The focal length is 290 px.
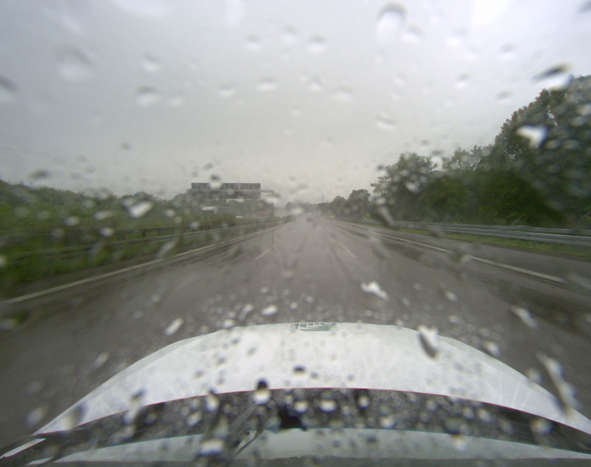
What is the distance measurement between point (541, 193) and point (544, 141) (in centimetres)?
479

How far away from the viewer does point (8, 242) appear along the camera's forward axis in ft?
23.6

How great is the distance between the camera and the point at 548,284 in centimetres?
589

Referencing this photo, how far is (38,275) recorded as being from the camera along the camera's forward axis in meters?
7.55

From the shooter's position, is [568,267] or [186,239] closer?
[568,267]

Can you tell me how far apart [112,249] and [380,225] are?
109 ft

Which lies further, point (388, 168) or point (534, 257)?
point (388, 168)

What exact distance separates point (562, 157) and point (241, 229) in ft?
97.1

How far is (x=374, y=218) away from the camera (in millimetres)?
42117

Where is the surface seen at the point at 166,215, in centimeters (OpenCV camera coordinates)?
(-827, -122, 1891)

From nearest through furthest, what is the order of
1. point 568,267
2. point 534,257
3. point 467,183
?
1. point 568,267
2. point 534,257
3. point 467,183

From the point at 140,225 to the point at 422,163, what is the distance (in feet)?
183

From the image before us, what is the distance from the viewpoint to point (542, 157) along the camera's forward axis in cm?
2634

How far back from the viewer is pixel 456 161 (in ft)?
206

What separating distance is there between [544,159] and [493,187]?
6.85 metres

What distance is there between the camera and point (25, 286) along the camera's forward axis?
23.3 ft

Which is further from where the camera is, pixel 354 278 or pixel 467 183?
pixel 467 183

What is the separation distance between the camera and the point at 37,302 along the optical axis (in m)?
7.52

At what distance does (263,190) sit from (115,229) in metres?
56.2

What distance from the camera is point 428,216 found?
50.8m

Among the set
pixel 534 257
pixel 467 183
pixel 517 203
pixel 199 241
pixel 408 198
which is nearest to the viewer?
pixel 534 257

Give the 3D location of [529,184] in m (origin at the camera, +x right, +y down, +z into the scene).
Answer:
(25.15, -5.23, 29.00)

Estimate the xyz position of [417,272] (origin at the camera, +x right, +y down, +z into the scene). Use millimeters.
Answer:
(3239, 1013, 7455)
